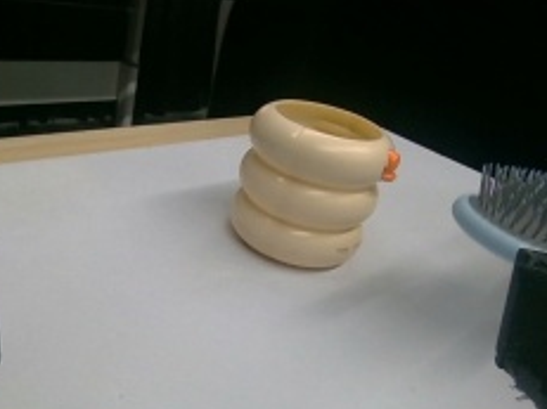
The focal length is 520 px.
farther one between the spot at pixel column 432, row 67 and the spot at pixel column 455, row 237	the spot at pixel column 432, row 67
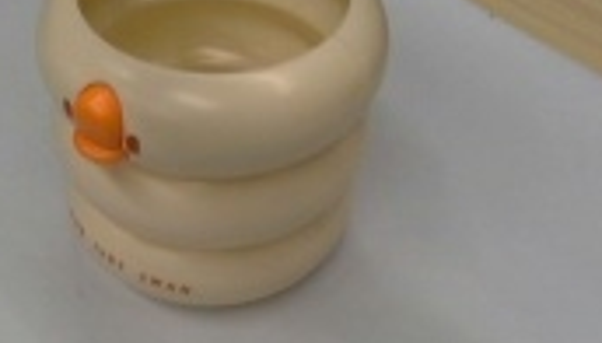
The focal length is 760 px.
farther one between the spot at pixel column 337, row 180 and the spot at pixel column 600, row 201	the spot at pixel column 600, row 201
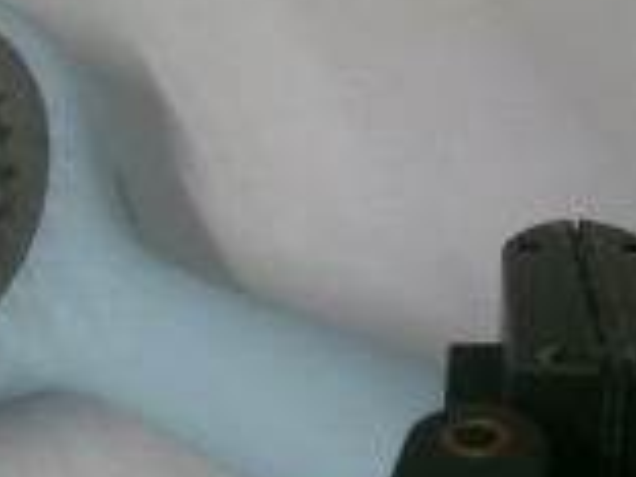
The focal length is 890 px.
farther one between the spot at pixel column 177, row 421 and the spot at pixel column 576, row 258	the spot at pixel column 177, row 421
